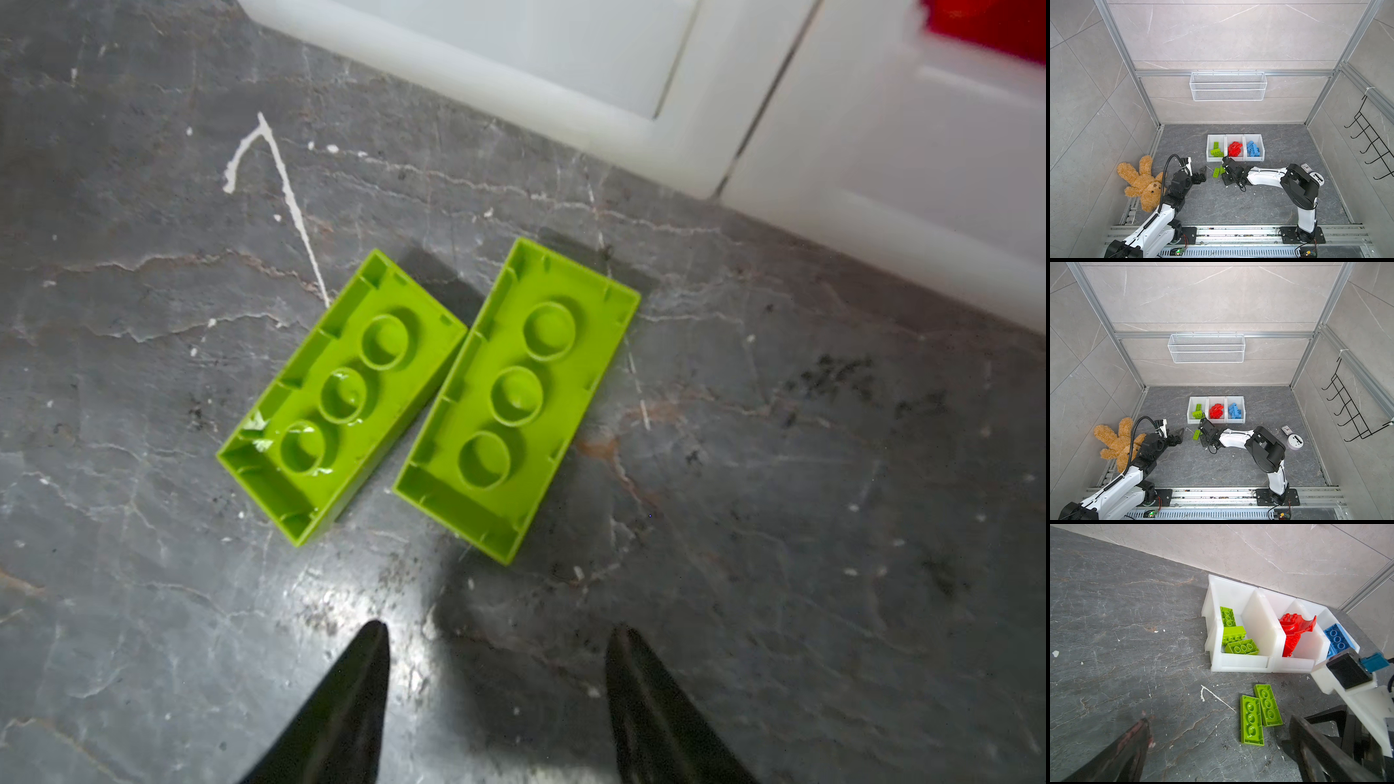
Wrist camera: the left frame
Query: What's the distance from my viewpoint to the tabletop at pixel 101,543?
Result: 4.9 inches
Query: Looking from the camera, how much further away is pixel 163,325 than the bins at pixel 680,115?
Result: 1.9 inches
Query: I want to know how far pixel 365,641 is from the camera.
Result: 3.3 inches
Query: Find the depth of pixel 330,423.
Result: 4.3 inches
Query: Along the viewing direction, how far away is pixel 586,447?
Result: 4.4 inches
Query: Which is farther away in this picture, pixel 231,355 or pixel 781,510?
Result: pixel 231,355
